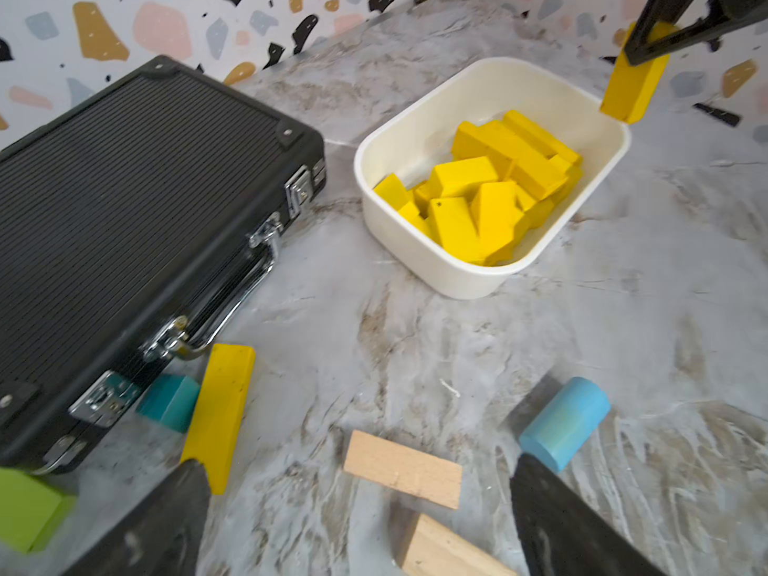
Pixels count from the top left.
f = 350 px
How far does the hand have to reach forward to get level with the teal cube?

Moving straight along its axis, the tool tip reaches the level of the teal cube after 101 mm.

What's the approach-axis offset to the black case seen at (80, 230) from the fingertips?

Along the gripper's pointing direction, the black case lies ahead of the fingertips by 174 mm.

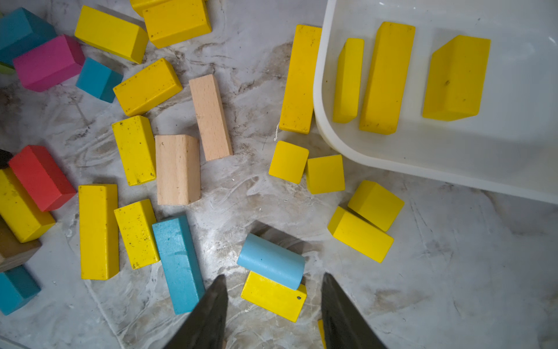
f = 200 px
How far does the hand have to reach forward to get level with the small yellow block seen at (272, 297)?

Moving straight along its axis, the tool tip reaches the level of the small yellow block seen at (272, 297) after 58 mm.

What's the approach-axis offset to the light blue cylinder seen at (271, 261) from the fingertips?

Along the gripper's pointing direction, the light blue cylinder seen at (271, 261) lies ahead of the fingertips by 62 mm.

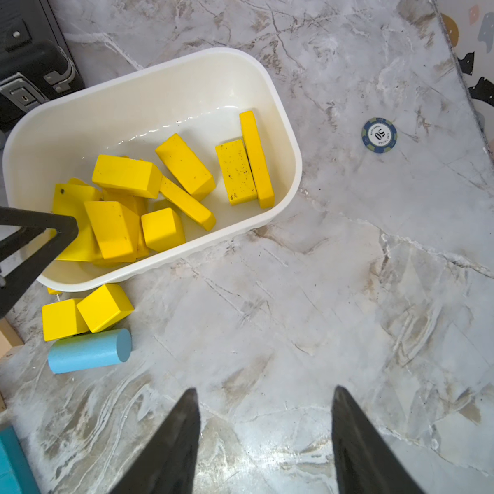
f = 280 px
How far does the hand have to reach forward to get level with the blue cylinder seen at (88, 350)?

Moving straight along its axis, the tool tip reaches the level of the blue cylinder seen at (88, 350) after 117 mm.

